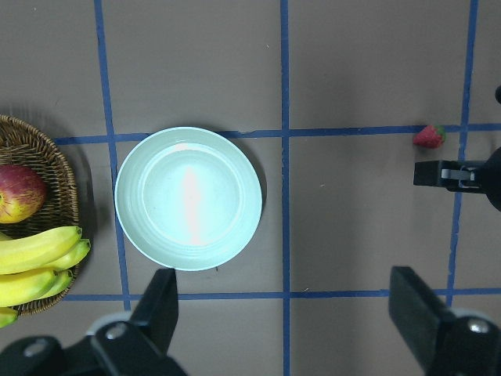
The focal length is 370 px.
left/right shift for the strawberry ... right 0.203 m
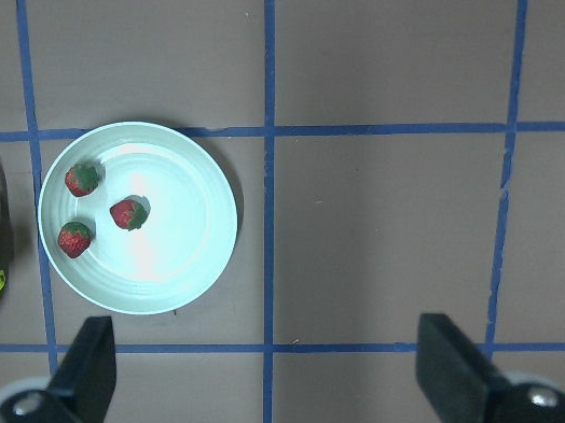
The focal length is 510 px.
left/right shift for the strawberry seen at [74, 236] ... left 0.168 m
